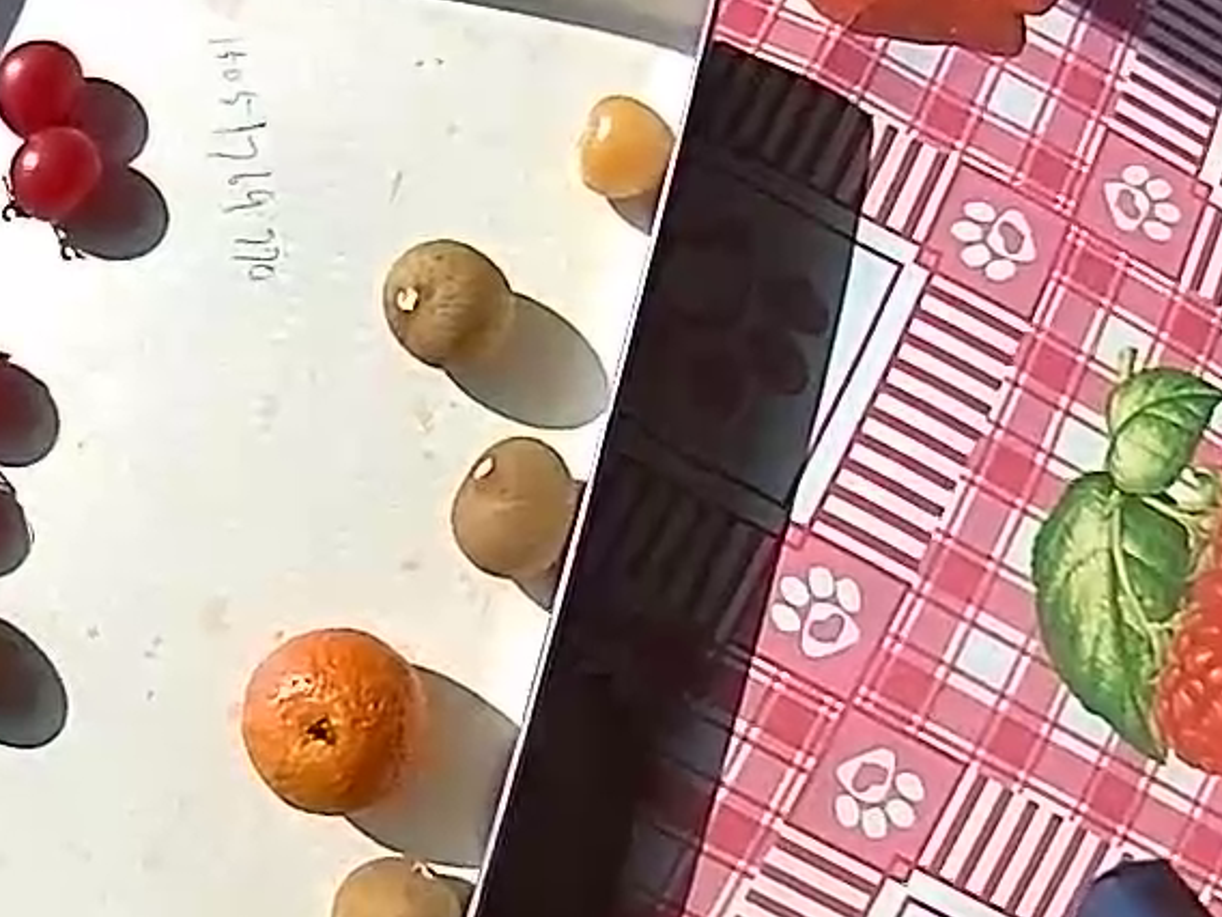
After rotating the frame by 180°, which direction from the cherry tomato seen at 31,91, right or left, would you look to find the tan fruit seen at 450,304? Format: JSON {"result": "left"}
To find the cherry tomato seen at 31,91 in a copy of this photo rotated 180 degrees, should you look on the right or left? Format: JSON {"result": "right"}
